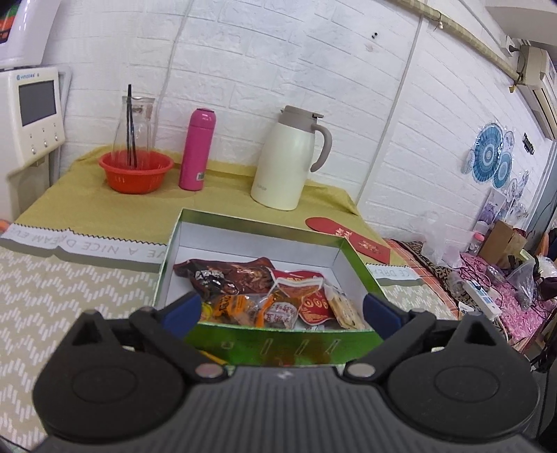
- the point at <389, 223> camera range: 37.7 inches.
- the point at <484, 185> camera range: 40.7 inches.
- the point at <79, 274> camera range: 10.1 inches.
- the point at <316, 258> camera range: 17.7 inches.
- the point at <364, 408> camera range: 1.8 inches.
- the point at <336, 153> camera range: 29.7 inches.
- the point at <436, 104> depth: 29.2 inches.
